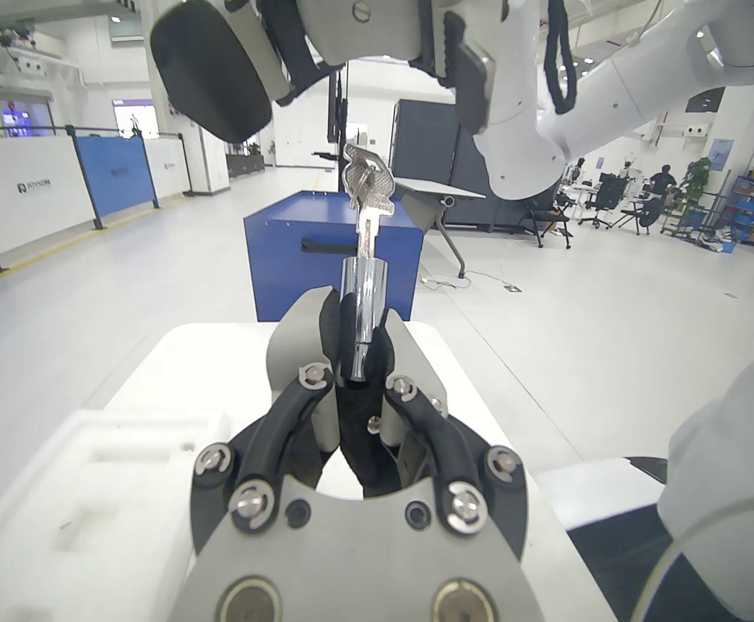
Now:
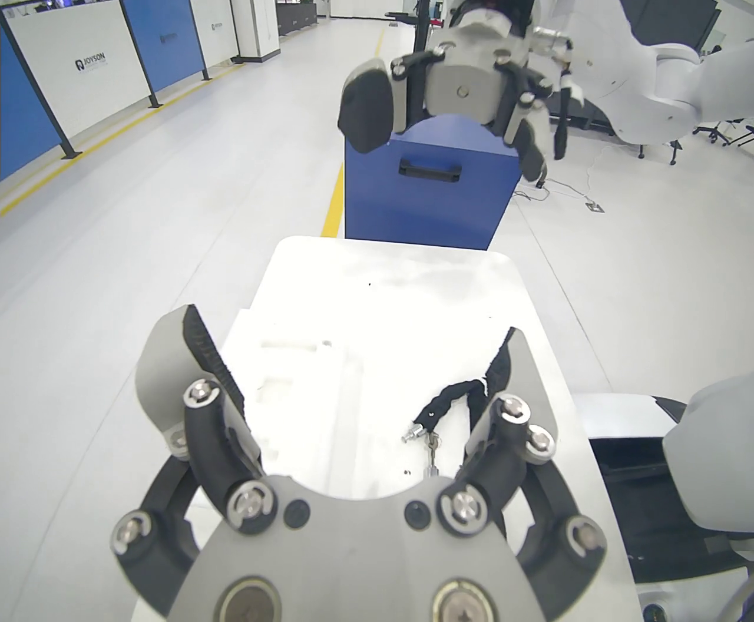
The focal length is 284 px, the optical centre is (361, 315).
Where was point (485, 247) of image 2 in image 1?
[407, 318]
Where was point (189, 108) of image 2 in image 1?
[134, 230]
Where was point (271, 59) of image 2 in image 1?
[221, 194]
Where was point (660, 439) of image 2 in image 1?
[653, 507]
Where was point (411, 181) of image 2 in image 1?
[316, 257]
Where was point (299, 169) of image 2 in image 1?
[238, 277]
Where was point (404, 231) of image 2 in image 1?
hidden
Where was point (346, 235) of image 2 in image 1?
[258, 322]
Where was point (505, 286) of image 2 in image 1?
[430, 353]
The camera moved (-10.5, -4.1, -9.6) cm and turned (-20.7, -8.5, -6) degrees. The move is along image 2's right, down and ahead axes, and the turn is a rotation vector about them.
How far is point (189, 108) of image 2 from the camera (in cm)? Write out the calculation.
Match in image 1: (134, 230)
Lens distortion: too large to triangulate
Depth by eye ≈ 326.9 cm
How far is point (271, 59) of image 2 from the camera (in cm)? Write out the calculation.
Match in image 1: (221, 194)
Lens distortion: too large to triangulate
Depth by eye ≈ 511.3 cm
